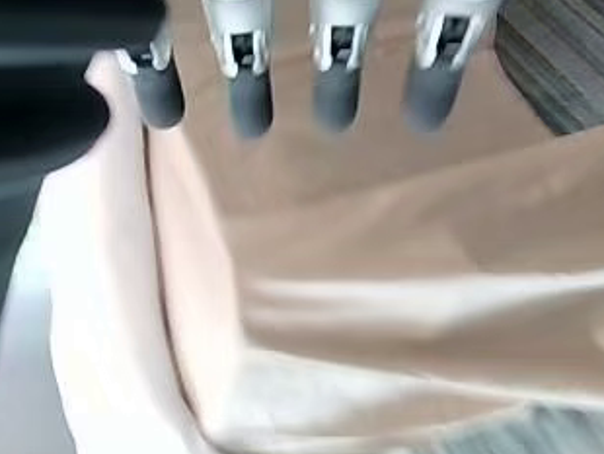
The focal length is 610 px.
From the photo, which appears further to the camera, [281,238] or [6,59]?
[281,238]

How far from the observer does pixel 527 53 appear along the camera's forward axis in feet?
2.576

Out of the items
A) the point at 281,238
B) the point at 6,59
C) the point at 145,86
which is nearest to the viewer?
the point at 6,59

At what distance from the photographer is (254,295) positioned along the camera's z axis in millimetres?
393

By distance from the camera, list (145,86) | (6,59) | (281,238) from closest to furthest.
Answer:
(6,59)
(145,86)
(281,238)

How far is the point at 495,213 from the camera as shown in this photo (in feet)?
1.448

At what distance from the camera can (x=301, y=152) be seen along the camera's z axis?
460 mm

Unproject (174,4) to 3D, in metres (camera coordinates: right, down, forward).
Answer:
(-0.112, -0.195, 0.530)

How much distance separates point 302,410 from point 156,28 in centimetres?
39.4

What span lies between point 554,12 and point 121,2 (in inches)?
31.10

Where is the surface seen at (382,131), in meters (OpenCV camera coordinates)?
(0.062, -0.074, 0.485)

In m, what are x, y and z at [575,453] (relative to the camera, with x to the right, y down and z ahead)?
(0.343, 0.285, 0.817)

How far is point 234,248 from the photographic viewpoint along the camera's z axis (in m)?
0.407

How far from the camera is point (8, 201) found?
0.058m

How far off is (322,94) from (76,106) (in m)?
0.130

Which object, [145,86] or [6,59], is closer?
[6,59]

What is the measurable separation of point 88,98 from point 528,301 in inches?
16.75

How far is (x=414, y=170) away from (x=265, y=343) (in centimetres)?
17.7

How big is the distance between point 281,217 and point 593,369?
28.0 cm

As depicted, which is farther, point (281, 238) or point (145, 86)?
point (281, 238)

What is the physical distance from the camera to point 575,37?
2.385 feet

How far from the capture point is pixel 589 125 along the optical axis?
0.731 metres

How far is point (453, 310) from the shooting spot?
0.426m
